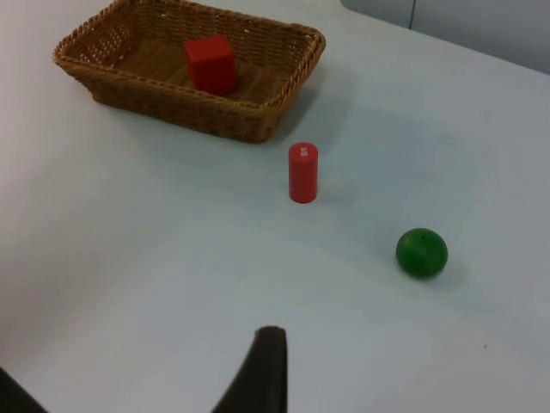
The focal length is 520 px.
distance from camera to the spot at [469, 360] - 0.43 m
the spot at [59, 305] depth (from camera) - 0.46 m
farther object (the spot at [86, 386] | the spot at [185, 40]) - the spot at [185, 40]
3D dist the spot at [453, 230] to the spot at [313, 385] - 0.21 m
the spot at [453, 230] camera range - 0.52 m
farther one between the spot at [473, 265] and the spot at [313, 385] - the spot at [473, 265]
